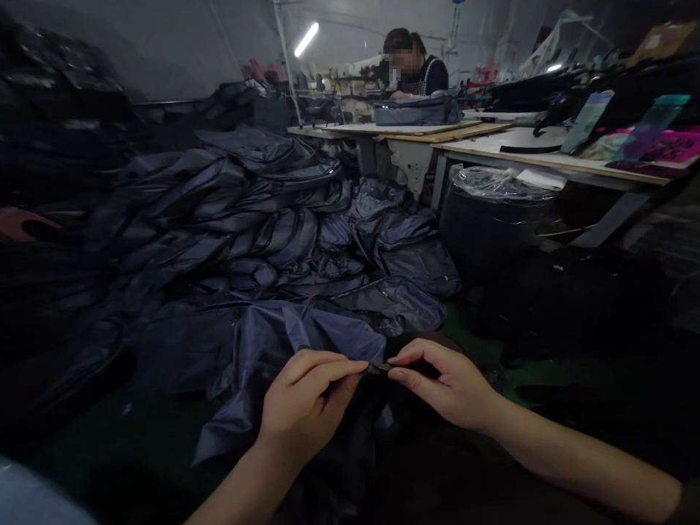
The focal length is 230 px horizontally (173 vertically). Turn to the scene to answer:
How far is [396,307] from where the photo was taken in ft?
2.795

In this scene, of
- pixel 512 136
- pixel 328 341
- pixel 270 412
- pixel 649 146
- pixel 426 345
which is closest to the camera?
pixel 270 412

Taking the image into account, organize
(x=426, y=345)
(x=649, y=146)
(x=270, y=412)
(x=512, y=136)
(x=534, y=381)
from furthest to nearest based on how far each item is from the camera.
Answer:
(x=512, y=136), (x=534, y=381), (x=649, y=146), (x=426, y=345), (x=270, y=412)

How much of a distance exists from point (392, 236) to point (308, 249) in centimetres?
41.5

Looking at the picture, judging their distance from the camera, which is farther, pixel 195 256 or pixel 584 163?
pixel 195 256

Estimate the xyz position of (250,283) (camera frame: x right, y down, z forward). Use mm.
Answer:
(-465, 133, 1204)

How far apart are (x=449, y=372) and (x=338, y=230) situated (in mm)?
1119

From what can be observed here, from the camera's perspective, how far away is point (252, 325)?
37.7cm

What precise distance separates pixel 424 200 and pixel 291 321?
124.6cm

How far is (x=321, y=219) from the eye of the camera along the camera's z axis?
1311 millimetres

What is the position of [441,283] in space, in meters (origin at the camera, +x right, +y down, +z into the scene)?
(0.451, 0.135, 1.086)

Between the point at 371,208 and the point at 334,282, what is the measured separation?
0.531 m

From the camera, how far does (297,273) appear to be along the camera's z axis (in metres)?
1.145

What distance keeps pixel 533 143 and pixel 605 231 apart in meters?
0.575

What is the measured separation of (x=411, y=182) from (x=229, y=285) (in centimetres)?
117.1

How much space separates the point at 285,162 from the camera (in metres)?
1.257

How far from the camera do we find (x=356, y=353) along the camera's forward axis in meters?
0.258

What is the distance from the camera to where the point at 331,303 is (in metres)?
0.509

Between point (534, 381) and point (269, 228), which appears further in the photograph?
point (269, 228)

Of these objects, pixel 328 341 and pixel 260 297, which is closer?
pixel 328 341

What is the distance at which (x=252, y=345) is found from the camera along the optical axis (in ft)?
1.092

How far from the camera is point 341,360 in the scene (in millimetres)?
221

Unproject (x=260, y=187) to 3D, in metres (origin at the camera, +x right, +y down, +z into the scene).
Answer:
(-0.397, -0.451, 1.148)
